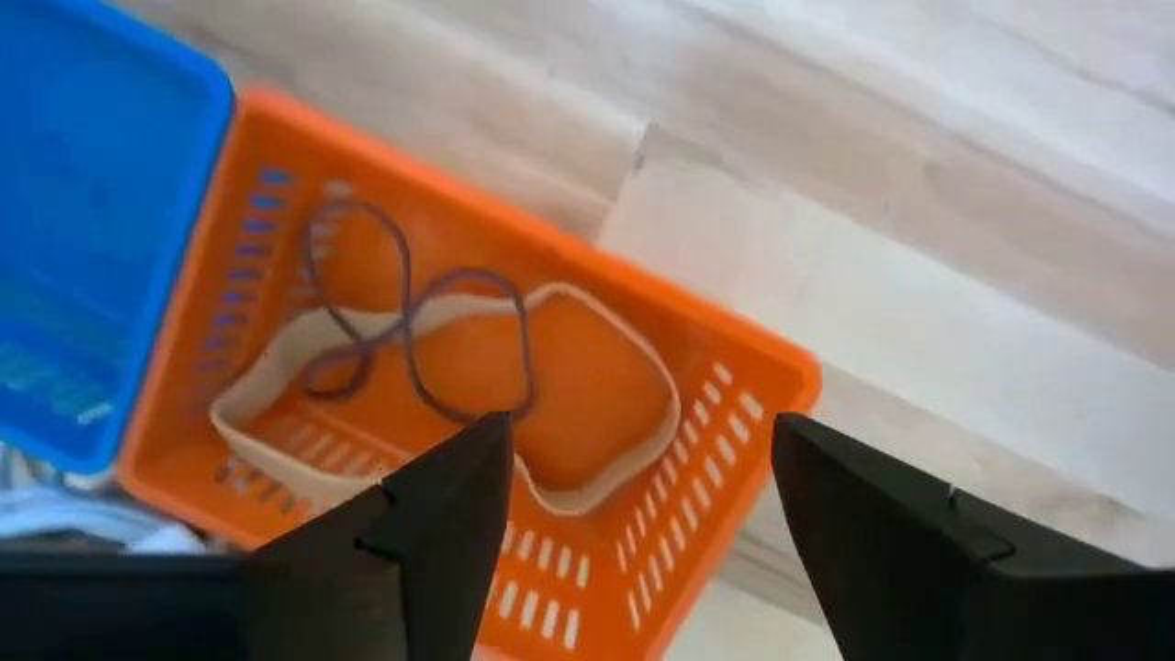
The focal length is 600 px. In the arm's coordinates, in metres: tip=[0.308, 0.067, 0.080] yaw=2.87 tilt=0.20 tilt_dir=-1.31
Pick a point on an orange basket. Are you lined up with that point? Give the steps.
Orange basket: pixel (606, 570)
Spot straight below the gripper: (649, 343)
Gap right in the image ≈ -0.013 m
Gap up in the image ≈ -0.077 m
Image right, in the arm's axes = (cos(yaw), sin(yaw)) = (cos(2.87), sin(2.87)) = (-0.963, 0.268)
Image up, in the arm's axes = (-sin(yaw), cos(yaw)) = (-0.268, -0.963)
Move = gap right × image right + gap up × image up = -0.013 × (-0.963, 0.268) + (-0.077) × (-0.268, -0.963) = (0.033, 0.071) m
Target = tip + move = (0.308, 0.067) + (0.033, 0.071) = (0.341, 0.138) m
Distance to move = √(0.033² + 0.071²) = 0.078 m
Lined up (within 0.02 m)? 0.078 ≥ 0.02, so no
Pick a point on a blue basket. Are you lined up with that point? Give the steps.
Blue basket: pixel (116, 100)
Spot straight below the gripper: (649, 343)
Gap right in the image ≈ -0.173 m
Gap up in the image ≈ 0.076 m
Image right, in the arm's axes = (cos(yaw), sin(yaw)) = (cos(2.87), sin(2.87)) = (-0.963, 0.268)
Image up, in the arm's axes = (-sin(yaw), cos(yaw)) = (-0.268, -0.963)
Move = gap right × image right + gap up × image up = -0.173 × (-0.963, 0.268) + 0.076 × (-0.268, -0.963) = (0.146, -0.120) m
Target = tip + move = (0.308, 0.067) + (0.146, -0.120) = (0.454, -0.053) m
Distance to move = √(0.146² + (-0.120)²) = 0.189 m
Lined up (within 0.02 m)? 0.189 ≥ 0.02, so no
